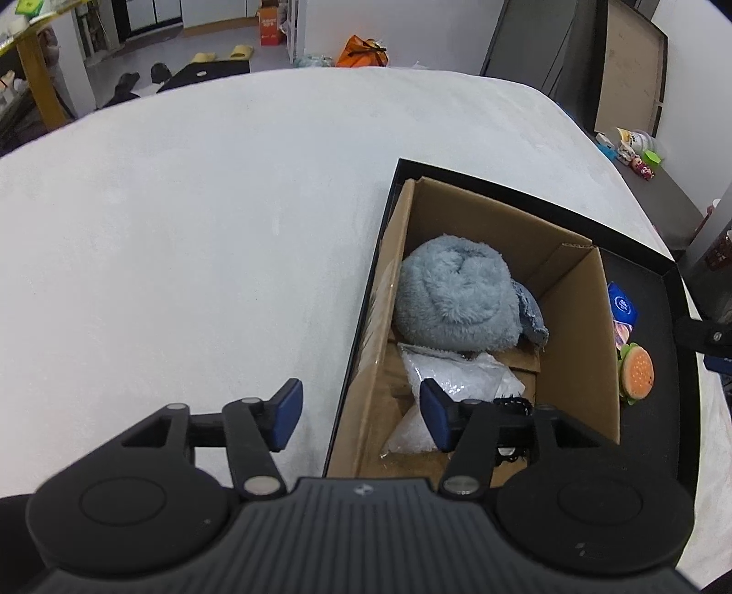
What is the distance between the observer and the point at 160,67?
3.628 feet

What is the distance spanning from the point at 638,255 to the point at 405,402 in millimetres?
319

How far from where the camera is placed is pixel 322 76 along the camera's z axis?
1.400ft

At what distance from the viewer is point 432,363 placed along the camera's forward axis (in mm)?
183

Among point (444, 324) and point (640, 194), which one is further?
point (640, 194)

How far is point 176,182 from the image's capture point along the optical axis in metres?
0.301

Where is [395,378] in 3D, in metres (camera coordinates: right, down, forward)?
(0.022, 0.047, 0.217)

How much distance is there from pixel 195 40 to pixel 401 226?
7.495 ft

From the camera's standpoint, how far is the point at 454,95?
17.19 inches

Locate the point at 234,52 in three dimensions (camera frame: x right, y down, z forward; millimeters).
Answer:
(-607, -1207, 1211)

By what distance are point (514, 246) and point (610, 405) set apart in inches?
4.70

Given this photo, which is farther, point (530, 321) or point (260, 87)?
point (260, 87)

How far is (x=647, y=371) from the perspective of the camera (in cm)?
22.1

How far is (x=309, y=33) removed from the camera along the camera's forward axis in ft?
3.163

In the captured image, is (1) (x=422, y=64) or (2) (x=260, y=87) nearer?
(2) (x=260, y=87)

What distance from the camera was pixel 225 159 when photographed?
32.2 centimetres

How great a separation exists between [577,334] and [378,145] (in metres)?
0.281

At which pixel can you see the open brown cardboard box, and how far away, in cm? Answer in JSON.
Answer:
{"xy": [571, 292], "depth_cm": 20.6}
